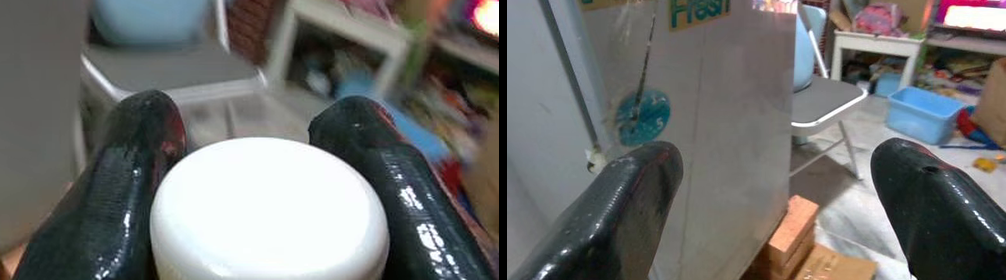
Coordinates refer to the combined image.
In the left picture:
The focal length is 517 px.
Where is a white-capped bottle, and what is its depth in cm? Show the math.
Location: (269, 253)
Opposite edges: (156, 267), (384, 267)
Size in pixels = 384 - 156 = 228 px
True size ≈ 2.6 cm
Distance from the camera = focal length × true size / size in pixels = 517 × 2.6 / 228 = 5.9 cm
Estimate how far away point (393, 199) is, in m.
0.07
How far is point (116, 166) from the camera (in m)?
0.07
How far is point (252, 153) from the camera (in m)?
0.07
